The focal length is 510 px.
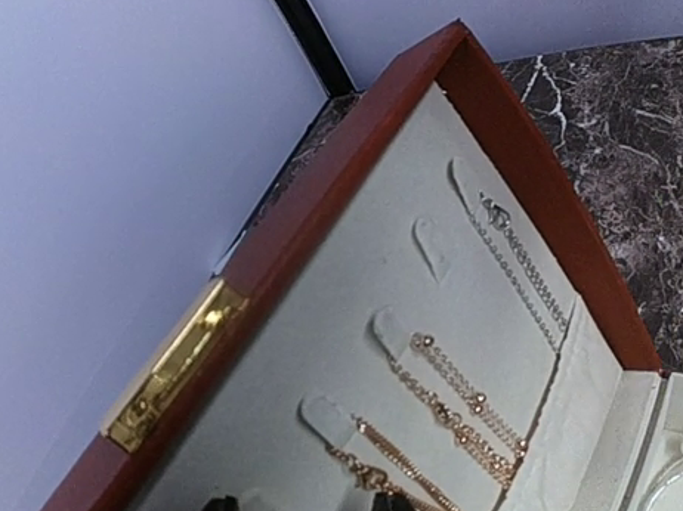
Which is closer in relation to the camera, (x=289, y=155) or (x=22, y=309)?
(x=22, y=309)

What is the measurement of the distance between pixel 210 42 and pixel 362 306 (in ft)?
1.761

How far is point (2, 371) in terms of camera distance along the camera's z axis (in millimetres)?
348

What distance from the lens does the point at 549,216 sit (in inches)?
6.34

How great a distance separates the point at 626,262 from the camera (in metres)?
0.302

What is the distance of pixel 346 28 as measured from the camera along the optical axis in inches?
27.15

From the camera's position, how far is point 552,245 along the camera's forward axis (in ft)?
0.554

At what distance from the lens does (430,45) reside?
0.415 ft

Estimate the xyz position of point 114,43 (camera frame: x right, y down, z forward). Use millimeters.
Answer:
(-226, -215, 446)

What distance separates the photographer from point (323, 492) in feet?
0.344

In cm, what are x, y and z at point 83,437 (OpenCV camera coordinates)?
(-23.5, 17.1, 40.6)

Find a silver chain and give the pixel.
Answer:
(519,259)

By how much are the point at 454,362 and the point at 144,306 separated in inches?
16.09

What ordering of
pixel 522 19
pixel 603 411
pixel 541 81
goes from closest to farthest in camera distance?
pixel 603 411
pixel 541 81
pixel 522 19

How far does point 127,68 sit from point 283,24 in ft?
0.922

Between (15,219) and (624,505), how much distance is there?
0.456 m

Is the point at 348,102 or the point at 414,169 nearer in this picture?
the point at 414,169

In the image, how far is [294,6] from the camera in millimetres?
660
